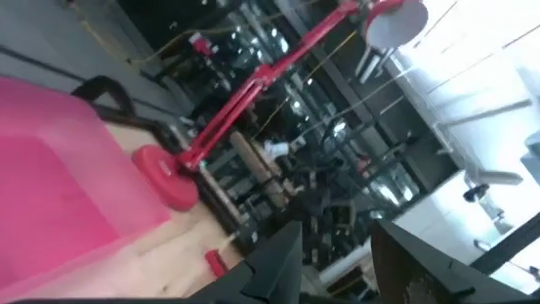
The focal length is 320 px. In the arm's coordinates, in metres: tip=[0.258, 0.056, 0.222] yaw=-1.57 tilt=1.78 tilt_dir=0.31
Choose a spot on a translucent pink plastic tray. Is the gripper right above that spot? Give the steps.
Translucent pink plastic tray: pixel (78, 201)
Where the gripper would land: below the image
Error right in the image ≈ -0.173 m
Error up in the image ≈ 0.266 m
Image right, in the arm's axes = (cos(yaw), sin(yaw)) = (cos(-1.57), sin(-1.57)) = (0.001, -1.000)
Image up, in the arm's axes = (-sin(yaw), cos(yaw)) = (1.000, 0.001)
Move = error right · image right + error up · image up = -0.173 · (0.001, -1.000) + 0.266 · (1.000, 0.001) = (0.266, 0.173) m
New position = tip + move = (0.258, 0.056) + (0.266, 0.173) = (0.524, 0.229) m
Length of the move = √(0.266² + 0.173²) = 0.317 m
Lined up (within 0.02 m)? 0.317 ≥ 0.02, so no
